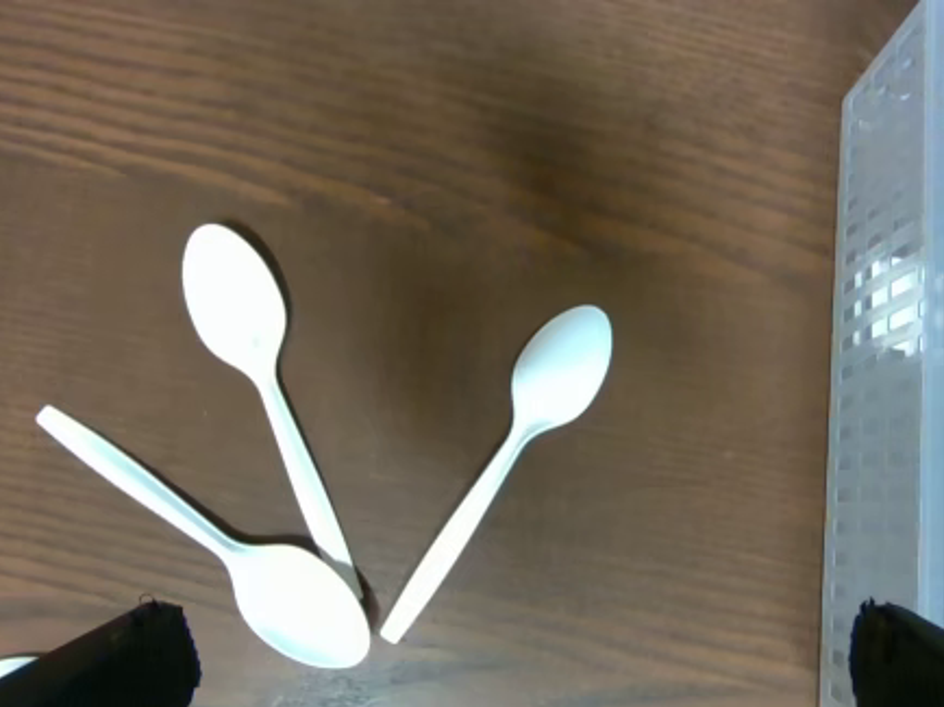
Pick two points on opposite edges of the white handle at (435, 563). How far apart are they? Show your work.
Real span ≈ 10.3 cm
Endpoints: (386, 639), (523, 432)
Span in the image = √((523 - 386)² + (639 - 432)²) = 248 px
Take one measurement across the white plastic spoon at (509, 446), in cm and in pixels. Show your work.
Real span ≈ 16.9 cm
Endpoints: (382, 637), (600, 311)
Span in the image = √((600 - 382)² + (637 - 311)²) = 392 px
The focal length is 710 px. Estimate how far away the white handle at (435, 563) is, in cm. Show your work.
Distance = focal length × real span / span in the image = 710 × 10.3 / 248 = 29.5 cm
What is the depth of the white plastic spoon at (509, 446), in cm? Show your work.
Distance = focal length × real span / span in the image = 710 × 16.9 / 392 = 30.6 cm
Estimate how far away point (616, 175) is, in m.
0.334
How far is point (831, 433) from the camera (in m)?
0.319
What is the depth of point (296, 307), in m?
0.310
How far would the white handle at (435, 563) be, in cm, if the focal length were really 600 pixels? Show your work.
Distance = focal length × real span / span in the image = 600 × 10.3 / 248 = 24.9 cm
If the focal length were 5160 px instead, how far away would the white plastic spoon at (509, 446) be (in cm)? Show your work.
Distance = focal length × real span / span in the image = 5160 × 16.9 / 392 = 222.5 cm
